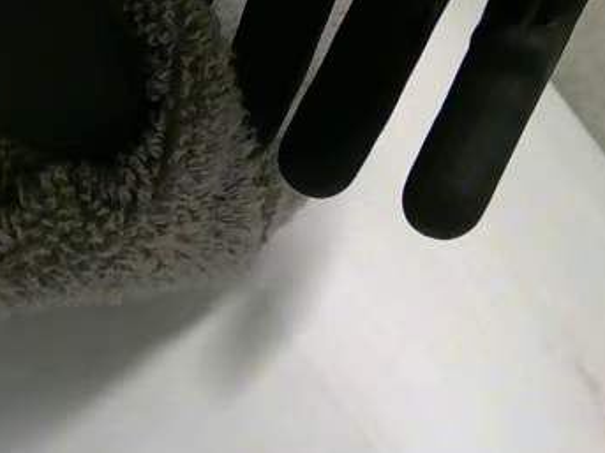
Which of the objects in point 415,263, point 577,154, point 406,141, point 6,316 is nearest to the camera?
point 6,316

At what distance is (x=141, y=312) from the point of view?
156 mm

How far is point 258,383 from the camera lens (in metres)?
0.171

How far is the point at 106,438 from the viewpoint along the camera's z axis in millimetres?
133

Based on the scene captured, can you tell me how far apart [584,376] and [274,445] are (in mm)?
206

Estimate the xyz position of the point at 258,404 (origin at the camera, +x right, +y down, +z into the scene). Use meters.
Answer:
(-0.011, 0.043, 0.168)

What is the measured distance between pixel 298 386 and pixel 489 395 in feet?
0.321

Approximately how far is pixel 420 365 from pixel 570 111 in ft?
1.623

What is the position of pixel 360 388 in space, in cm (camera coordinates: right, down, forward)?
(1.6, 4.6, 20.1)

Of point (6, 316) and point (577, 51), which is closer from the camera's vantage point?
point (6, 316)

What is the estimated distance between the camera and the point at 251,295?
0.186m

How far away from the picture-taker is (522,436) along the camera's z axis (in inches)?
10.03

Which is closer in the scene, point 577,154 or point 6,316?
point 6,316

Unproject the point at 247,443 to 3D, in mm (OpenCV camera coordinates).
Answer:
(-13, 50, 159)

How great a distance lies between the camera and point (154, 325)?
157 mm

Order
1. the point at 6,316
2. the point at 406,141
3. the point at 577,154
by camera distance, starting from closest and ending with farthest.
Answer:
the point at 6,316, the point at 406,141, the point at 577,154

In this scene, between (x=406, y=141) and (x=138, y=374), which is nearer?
(x=138, y=374)

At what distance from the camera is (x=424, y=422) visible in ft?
0.704

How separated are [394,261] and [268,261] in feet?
0.221

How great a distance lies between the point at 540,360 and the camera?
0.978ft

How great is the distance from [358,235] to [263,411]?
9.0 cm

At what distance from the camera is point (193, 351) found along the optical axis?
0.161m

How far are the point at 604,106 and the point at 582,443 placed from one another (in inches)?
17.31
